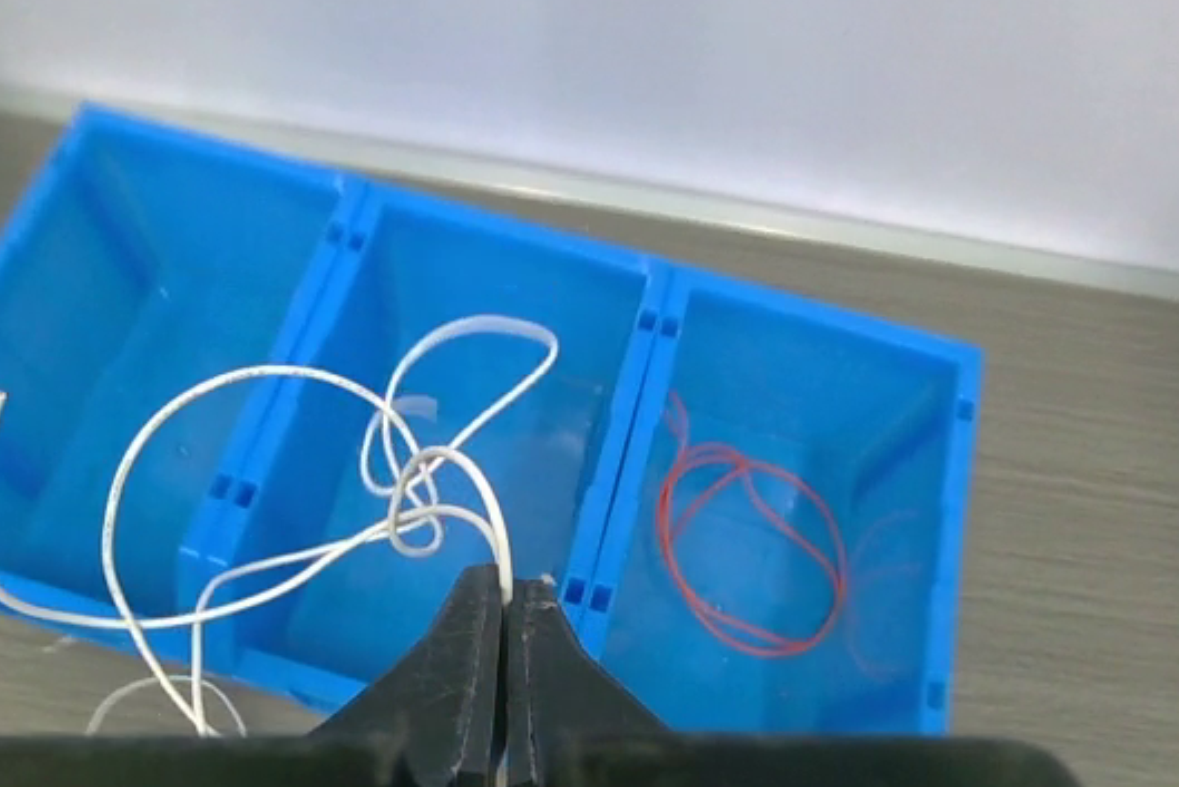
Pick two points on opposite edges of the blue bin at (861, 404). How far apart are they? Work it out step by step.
Physical size ≈ 14.9 cm
Edges: (619, 492), (960, 528)
Size in pixels = sqrt((960 - 619)^2 + (528 - 492)^2) = 343 px
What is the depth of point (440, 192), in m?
0.571
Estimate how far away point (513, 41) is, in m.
0.504
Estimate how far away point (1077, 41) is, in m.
0.454
